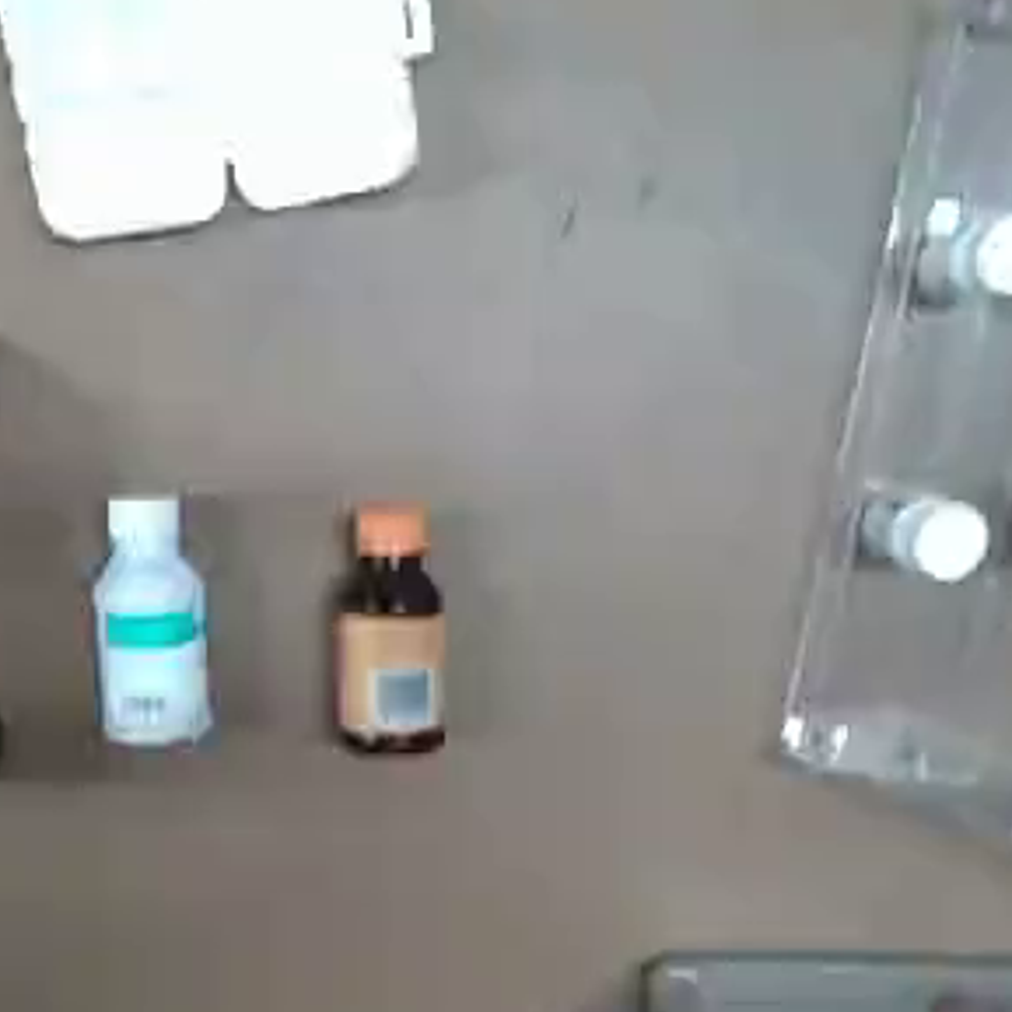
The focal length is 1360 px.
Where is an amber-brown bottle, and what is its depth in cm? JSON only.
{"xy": [390, 604], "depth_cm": 54.8}
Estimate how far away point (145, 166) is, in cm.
53.0
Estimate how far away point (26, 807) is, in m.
0.608
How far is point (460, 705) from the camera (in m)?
0.593
